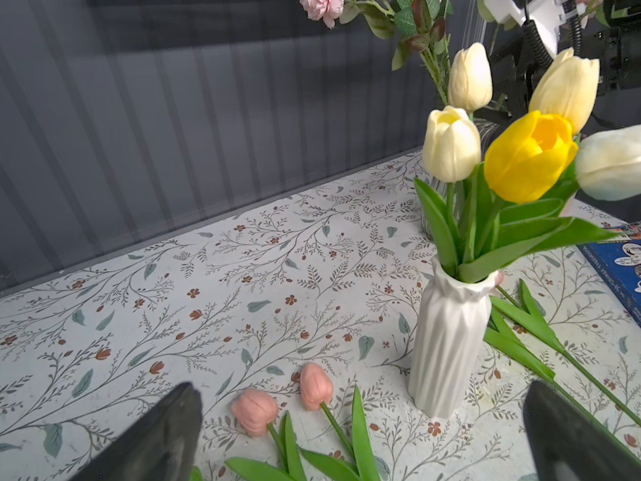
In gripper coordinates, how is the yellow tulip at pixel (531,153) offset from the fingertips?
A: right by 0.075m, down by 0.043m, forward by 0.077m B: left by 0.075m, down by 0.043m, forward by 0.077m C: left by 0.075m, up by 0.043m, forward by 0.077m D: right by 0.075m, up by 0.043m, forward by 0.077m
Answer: D: right by 0.075m, up by 0.043m, forward by 0.077m
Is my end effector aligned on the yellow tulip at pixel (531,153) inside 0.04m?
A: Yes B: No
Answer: B: No
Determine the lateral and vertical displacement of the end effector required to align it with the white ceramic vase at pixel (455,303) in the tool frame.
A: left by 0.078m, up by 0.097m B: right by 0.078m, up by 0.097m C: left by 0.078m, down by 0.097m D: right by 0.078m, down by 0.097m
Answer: D: right by 0.078m, down by 0.097m
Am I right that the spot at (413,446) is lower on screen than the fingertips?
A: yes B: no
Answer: A: yes
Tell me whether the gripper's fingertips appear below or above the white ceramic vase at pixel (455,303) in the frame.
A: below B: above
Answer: A: below
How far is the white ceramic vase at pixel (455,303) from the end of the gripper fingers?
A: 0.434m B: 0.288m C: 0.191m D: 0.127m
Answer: C: 0.191m
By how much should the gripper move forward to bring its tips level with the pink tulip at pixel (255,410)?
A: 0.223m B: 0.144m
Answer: B: 0.144m
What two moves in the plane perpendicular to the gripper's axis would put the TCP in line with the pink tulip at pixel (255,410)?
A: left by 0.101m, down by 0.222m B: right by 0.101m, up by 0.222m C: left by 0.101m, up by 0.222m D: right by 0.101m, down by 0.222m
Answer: A: left by 0.101m, down by 0.222m
